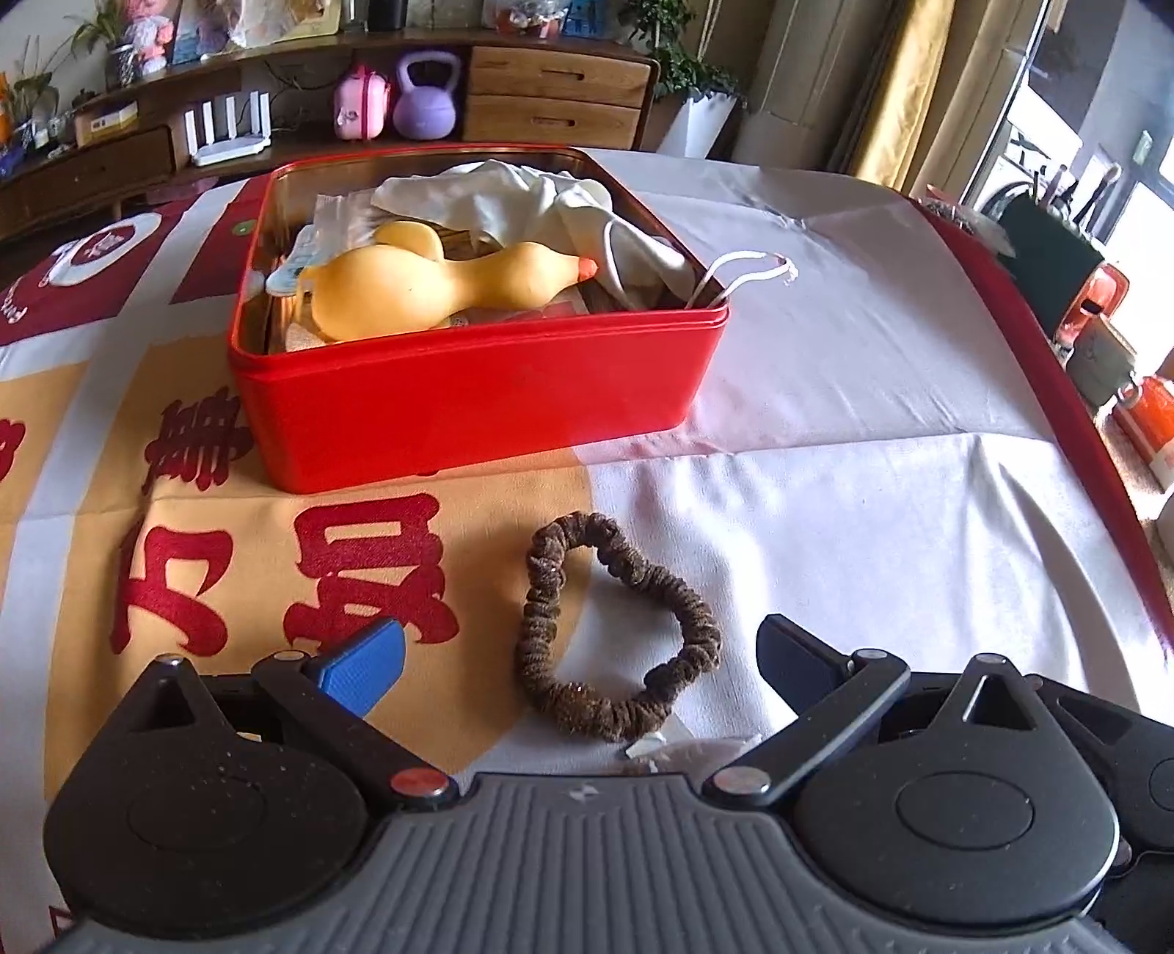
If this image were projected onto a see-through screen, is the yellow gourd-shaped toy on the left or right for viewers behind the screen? right
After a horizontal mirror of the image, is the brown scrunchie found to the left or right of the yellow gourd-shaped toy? left
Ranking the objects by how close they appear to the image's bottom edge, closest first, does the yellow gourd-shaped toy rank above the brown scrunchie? no
